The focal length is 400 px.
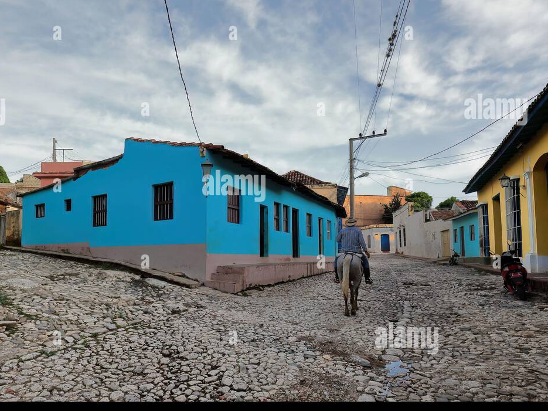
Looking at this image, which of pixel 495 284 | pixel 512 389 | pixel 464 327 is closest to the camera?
pixel 512 389

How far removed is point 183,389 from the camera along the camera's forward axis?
3.59m

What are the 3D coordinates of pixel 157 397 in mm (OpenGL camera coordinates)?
(-1017, -1673, -3388)

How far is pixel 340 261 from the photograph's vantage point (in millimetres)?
7495

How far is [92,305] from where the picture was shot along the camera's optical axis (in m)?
6.99

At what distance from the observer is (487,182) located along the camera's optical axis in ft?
53.7

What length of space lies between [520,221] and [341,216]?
14759mm

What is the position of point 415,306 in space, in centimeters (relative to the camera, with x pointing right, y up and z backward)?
(277, -201, -824)

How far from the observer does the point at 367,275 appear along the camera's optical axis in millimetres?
7724

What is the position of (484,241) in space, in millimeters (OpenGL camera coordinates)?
(8586, -1482, -17500)

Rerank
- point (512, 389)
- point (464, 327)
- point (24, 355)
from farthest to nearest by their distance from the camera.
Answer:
point (464, 327) > point (24, 355) > point (512, 389)

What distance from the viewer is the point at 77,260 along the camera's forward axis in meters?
12.6

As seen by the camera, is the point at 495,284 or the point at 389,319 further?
the point at 495,284

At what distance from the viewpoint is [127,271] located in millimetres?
11020

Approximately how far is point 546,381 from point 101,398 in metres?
3.94

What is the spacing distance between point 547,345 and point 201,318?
4792 millimetres

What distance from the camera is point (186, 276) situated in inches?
423

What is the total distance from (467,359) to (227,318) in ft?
12.2

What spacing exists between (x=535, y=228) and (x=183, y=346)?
9.99m

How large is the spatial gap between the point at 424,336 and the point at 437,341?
0.95 feet

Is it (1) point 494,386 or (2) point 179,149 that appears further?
(2) point 179,149

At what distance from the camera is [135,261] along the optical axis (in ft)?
39.2
